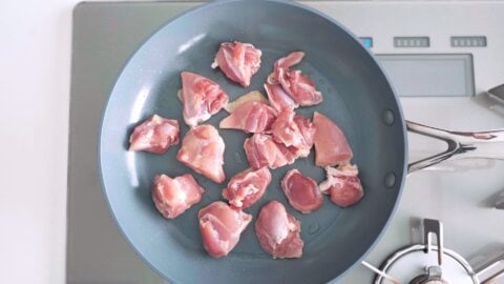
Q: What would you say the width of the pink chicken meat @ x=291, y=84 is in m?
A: Approximately 0.041 m.
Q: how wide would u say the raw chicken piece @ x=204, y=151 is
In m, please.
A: I'd say 0.041 m.
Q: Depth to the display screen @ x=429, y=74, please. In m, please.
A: Depth: 0.716 m.
